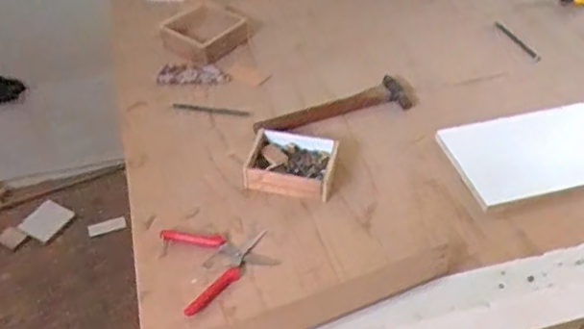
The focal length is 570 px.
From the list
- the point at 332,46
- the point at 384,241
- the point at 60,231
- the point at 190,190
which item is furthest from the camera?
the point at 60,231

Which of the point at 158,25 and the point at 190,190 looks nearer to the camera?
the point at 190,190

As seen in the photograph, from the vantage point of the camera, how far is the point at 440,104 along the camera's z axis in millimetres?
1082

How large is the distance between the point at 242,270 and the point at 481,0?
92.0 cm

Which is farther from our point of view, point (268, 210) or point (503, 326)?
point (268, 210)

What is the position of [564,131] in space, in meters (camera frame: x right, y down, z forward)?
(0.464, -0.057, 0.967)

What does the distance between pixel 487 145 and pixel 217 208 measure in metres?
0.473

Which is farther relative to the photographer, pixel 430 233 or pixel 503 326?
pixel 430 233

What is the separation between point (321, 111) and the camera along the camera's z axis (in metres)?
1.059

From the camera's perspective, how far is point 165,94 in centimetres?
112.3

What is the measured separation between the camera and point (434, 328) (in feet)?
2.394

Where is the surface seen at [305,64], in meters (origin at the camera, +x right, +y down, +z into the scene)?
(0.028, -0.201, 1.146)

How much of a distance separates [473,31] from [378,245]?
2.266ft

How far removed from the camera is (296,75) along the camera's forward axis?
1134 mm

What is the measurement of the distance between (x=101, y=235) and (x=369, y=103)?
1109 mm

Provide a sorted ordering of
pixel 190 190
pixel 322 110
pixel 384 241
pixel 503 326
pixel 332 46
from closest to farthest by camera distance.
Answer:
pixel 503 326 → pixel 384 241 → pixel 190 190 → pixel 322 110 → pixel 332 46

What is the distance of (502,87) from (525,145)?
224 mm

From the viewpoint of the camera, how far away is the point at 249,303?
78.6 centimetres

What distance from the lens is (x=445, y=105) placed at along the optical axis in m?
1.079

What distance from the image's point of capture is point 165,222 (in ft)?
2.919

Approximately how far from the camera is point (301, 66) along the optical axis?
1139 mm

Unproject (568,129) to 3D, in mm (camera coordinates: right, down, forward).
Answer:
(472, -60, 969)

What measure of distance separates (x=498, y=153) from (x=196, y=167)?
20.44 inches
